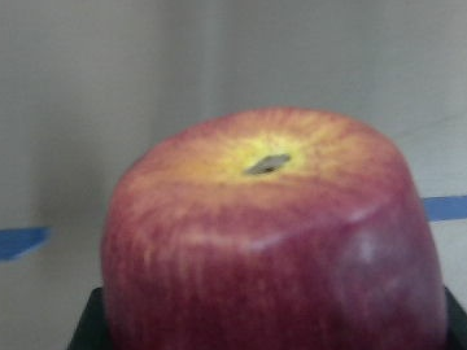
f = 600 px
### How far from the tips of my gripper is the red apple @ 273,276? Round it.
roughly 2 in

